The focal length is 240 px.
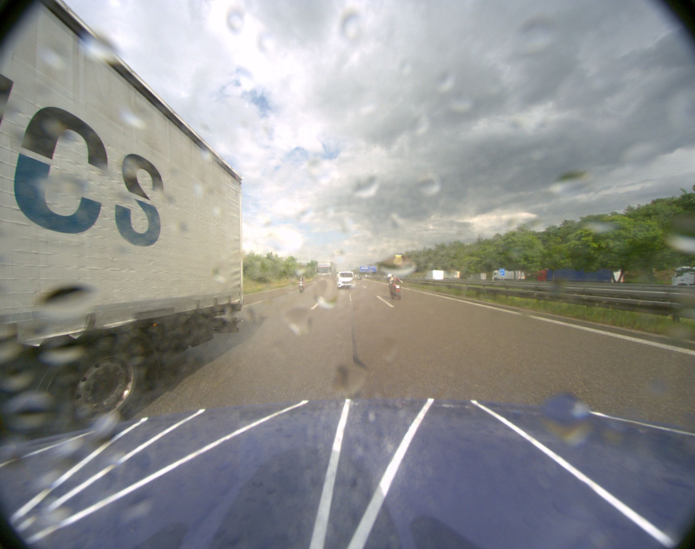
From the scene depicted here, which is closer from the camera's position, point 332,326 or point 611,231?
point 332,326

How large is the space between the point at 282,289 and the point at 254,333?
24.8 metres

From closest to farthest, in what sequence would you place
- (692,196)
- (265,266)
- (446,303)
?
(446,303) → (692,196) → (265,266)

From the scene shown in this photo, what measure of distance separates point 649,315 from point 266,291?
1045 inches

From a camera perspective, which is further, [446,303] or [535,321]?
[446,303]

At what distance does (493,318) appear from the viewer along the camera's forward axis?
8.50 m

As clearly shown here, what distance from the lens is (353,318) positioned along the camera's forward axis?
9.33m

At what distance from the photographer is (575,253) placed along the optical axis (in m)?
37.7

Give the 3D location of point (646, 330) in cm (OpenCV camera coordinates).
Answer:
(706, 127, 579)

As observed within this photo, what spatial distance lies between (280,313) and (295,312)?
67 cm

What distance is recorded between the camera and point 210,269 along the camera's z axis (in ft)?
14.0

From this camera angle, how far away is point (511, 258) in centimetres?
5289

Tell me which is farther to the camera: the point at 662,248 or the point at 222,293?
the point at 662,248

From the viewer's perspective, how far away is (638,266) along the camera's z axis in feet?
103

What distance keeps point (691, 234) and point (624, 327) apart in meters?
38.0

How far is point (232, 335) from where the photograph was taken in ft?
17.4

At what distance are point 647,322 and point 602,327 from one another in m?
1.06

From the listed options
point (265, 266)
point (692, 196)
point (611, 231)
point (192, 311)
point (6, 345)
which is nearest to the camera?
point (6, 345)

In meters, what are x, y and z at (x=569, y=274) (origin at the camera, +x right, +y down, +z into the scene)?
(51.13, -0.62, 56.60)

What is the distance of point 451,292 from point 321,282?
84.0ft

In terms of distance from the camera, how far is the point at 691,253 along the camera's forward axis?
2697 centimetres

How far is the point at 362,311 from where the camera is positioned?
10.8m

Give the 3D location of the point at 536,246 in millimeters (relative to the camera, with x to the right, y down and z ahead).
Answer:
(37326, -6095, 48598)
